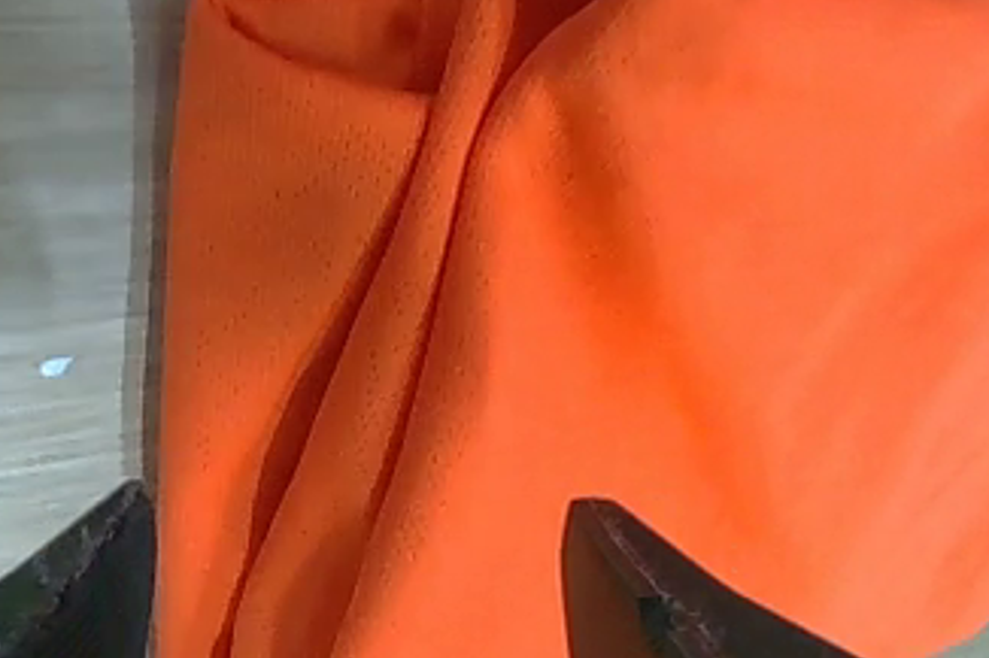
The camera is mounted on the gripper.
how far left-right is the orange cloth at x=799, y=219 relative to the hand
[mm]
66 mm to the right
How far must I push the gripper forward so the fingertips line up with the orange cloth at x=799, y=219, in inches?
2 in
